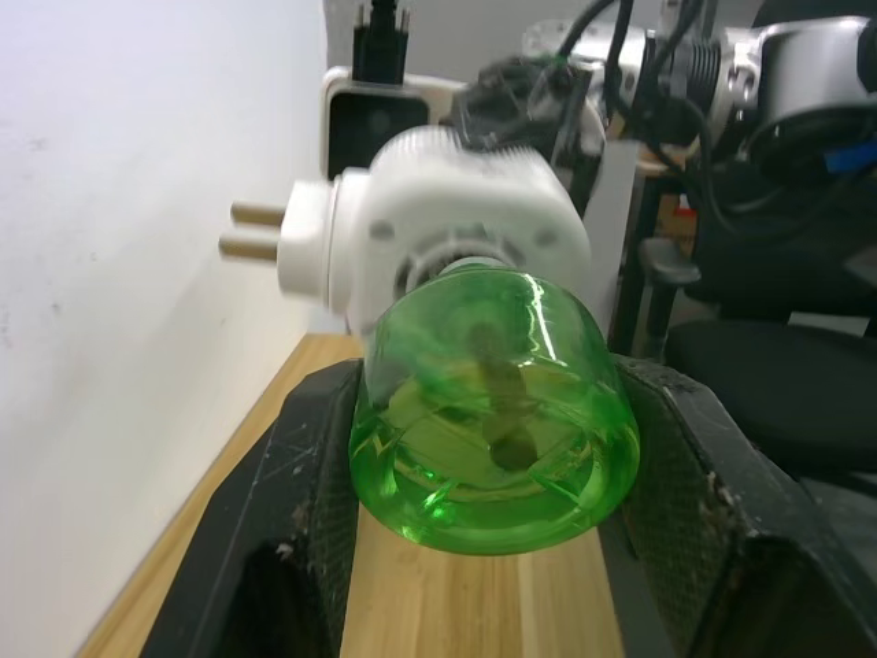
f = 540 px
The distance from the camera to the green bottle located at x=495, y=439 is 77 mm.
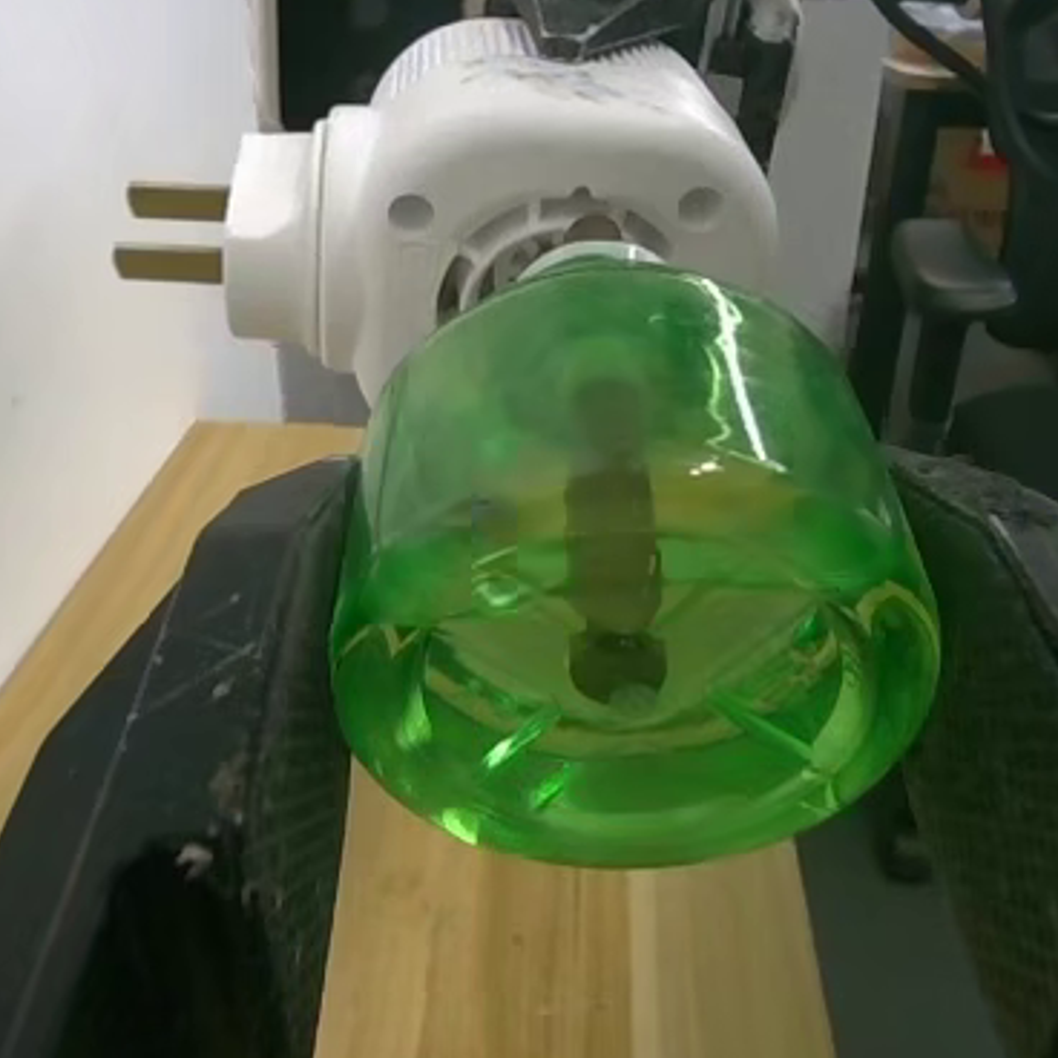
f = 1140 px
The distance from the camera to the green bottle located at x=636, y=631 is 77 mm.
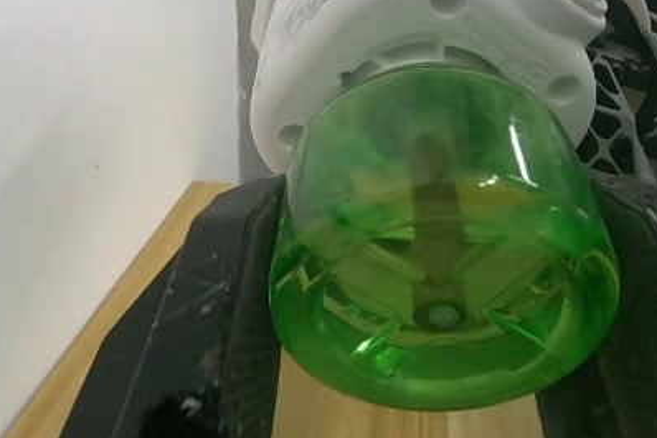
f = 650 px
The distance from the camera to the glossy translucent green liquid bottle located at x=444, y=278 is 77 mm.
